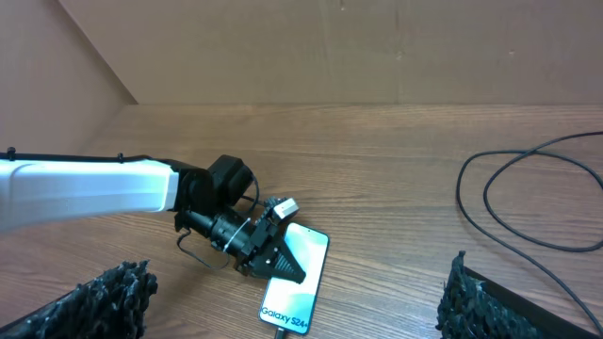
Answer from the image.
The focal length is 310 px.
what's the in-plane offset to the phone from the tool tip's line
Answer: 1.5 centimeters to the left; 29.4 centimeters down.
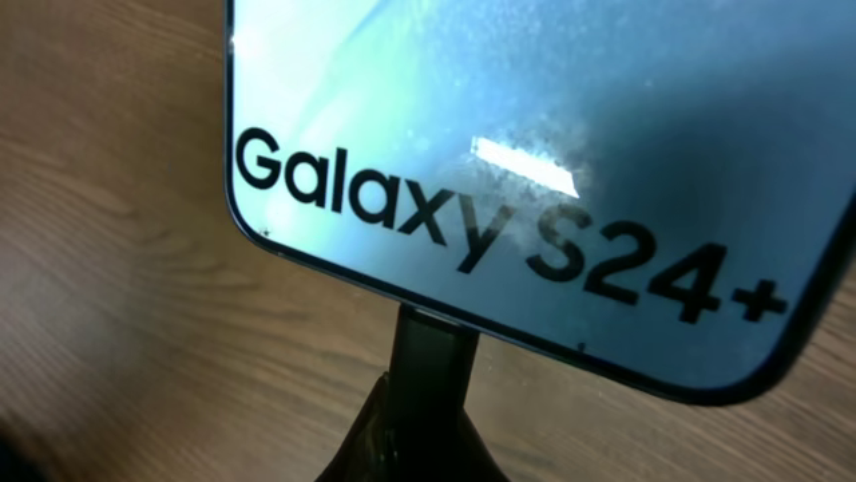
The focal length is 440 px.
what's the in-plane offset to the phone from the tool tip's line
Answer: 1.5 centimeters to the right; 5.9 centimeters up.
